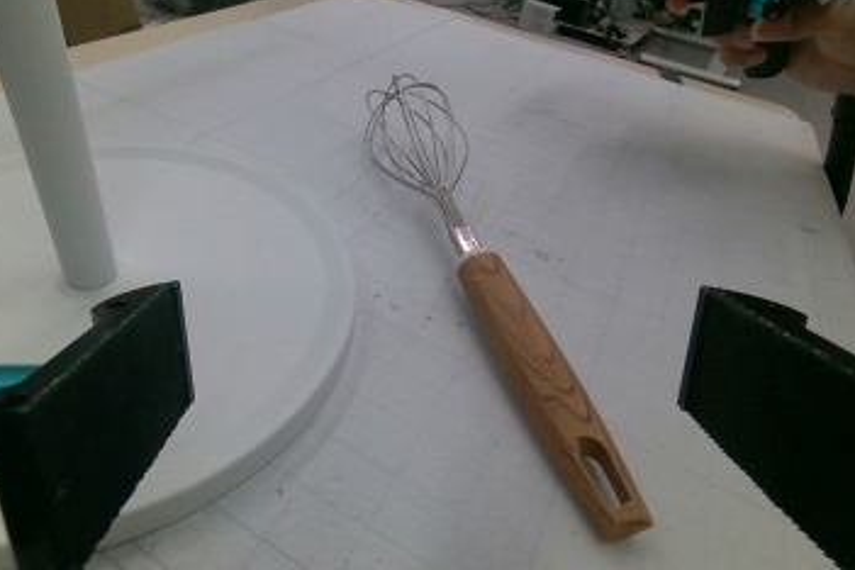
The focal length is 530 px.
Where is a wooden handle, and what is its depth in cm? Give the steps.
Pixel: (544, 386)
Edge pixels: (467, 256), (632, 532)
Apparent size = sqrt((632 - 467)^2 + (532 - 256)^2) = 322 px
Actual size: about 11.9 cm
Depth = focal length * actual size / apparent size = 530 * 11.9 / 322 = 19.6 cm
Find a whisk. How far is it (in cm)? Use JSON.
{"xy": [415, 142], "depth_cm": 35.6}
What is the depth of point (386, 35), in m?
0.522
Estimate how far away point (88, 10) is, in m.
1.930
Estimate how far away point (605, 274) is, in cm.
27.2
